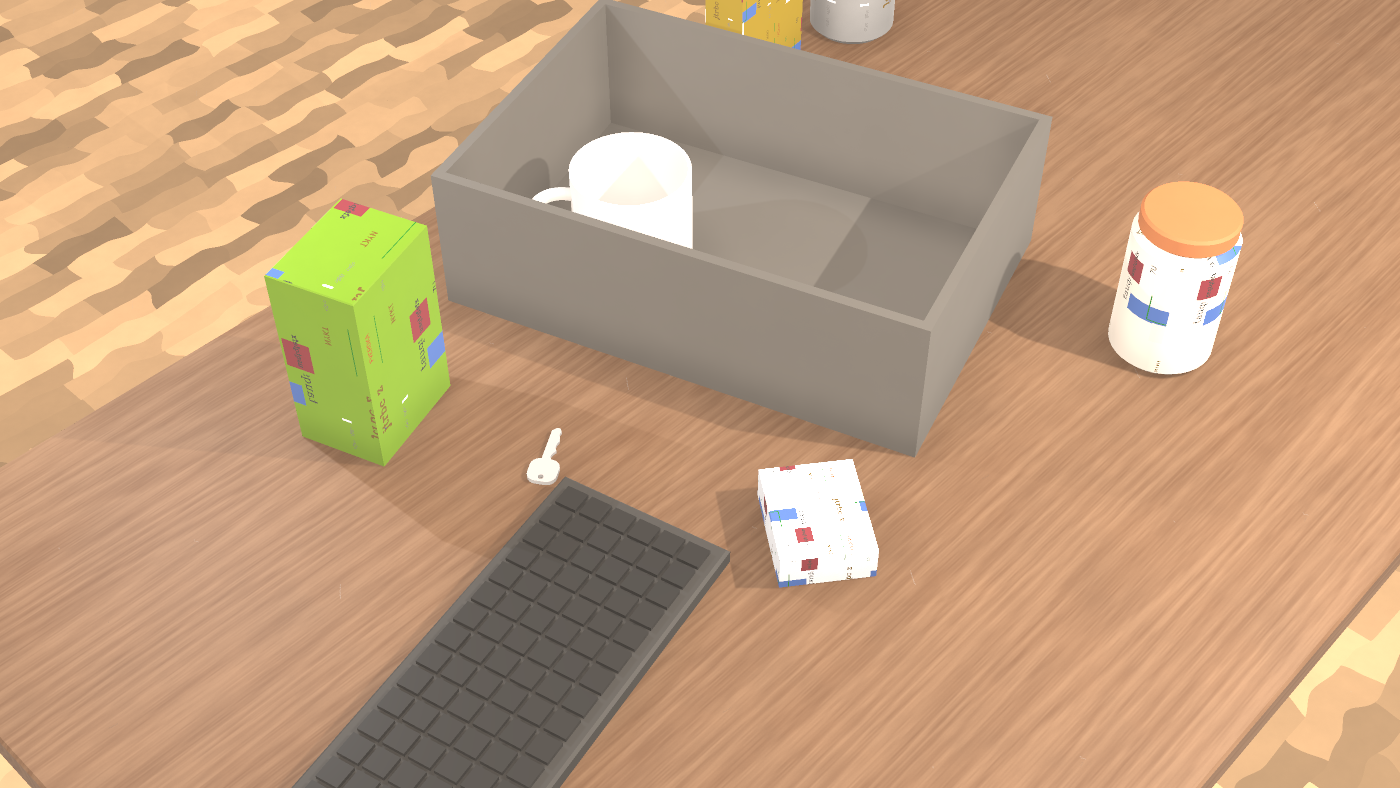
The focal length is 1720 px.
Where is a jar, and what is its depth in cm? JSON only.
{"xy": [1176, 277], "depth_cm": 118.5}
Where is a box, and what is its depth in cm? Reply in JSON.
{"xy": [360, 330], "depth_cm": 110.4}
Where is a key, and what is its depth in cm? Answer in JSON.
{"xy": [545, 463], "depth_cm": 119.1}
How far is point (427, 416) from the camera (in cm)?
122.8
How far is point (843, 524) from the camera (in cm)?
111.9
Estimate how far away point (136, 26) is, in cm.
300.8
